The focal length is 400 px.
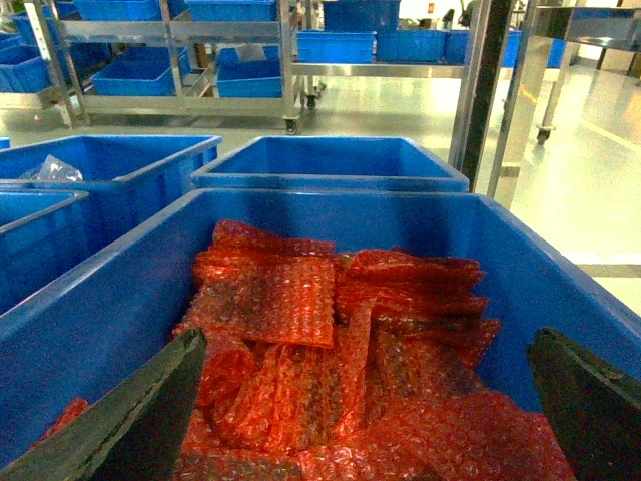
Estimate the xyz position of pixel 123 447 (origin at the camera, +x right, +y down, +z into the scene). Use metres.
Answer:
(-0.033, 0.033, 0.066)

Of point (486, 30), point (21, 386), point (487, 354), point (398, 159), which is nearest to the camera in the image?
point (21, 386)

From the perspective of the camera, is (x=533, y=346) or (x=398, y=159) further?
(x=398, y=159)

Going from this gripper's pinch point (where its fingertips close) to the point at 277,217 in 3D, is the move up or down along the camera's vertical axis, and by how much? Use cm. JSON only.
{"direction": "up", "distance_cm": 6.1}

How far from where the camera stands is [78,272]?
0.267 metres

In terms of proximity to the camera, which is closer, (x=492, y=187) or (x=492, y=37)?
(x=492, y=37)

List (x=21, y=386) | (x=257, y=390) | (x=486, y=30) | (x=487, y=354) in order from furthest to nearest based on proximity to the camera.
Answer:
(x=486, y=30), (x=487, y=354), (x=257, y=390), (x=21, y=386)

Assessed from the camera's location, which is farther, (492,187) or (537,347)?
(492,187)

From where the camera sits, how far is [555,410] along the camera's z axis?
0.090m

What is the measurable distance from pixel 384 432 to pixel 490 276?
0.218 metres

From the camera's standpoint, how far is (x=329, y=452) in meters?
0.227

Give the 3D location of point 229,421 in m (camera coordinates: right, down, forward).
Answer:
(-0.062, 0.110, 0.255)

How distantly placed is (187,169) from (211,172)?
0.874ft

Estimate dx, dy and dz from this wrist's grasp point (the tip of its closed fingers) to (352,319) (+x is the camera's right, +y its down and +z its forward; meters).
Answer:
(0.013, 0.039, 0.257)

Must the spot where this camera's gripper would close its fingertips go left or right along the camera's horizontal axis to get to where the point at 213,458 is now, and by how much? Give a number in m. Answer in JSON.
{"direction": "left", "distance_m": 0.071}

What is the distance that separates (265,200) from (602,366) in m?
0.427

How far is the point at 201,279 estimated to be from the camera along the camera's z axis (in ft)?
1.399

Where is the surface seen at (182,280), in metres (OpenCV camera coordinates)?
(-0.146, 0.031, 0.408)

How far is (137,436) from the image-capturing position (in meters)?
0.070

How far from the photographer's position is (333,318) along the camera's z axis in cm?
35.2

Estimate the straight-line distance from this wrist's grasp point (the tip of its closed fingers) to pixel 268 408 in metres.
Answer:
0.192

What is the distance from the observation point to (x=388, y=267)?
1.297ft

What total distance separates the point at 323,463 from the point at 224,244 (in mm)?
277

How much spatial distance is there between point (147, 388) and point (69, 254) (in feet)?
1.491

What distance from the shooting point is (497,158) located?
733 millimetres

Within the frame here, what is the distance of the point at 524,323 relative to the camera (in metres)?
0.322

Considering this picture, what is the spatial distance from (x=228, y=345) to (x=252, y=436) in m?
0.070
